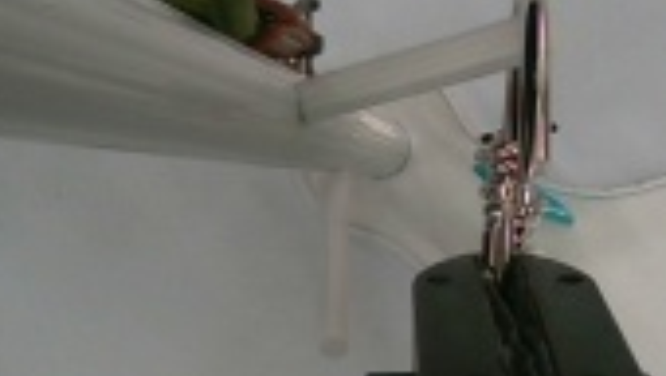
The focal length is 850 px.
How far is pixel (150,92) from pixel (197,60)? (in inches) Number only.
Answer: 0.4
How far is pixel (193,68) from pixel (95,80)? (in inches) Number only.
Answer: 0.8
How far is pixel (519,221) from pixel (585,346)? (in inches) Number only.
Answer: 2.3
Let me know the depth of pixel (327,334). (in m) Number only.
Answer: 0.296
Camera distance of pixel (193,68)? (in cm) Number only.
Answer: 11.7
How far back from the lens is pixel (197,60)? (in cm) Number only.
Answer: 11.8
